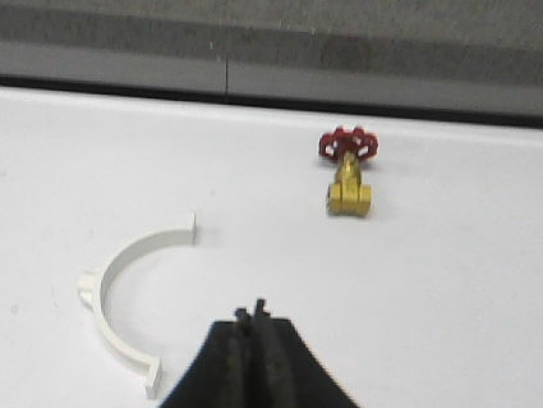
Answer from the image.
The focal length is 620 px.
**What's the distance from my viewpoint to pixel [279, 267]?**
Roughly 0.490 meters

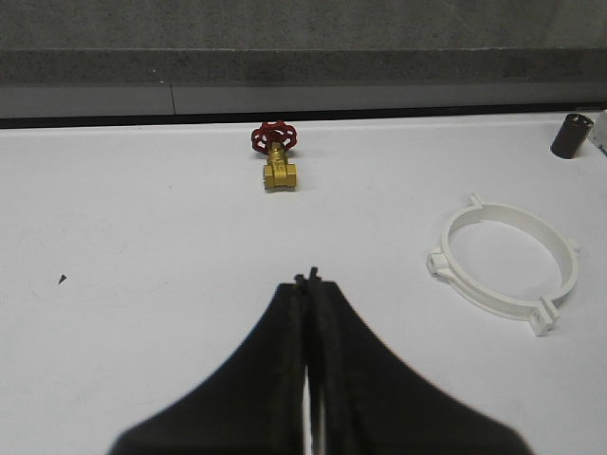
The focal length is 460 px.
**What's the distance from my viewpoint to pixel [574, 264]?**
Roughly 0.428 meters

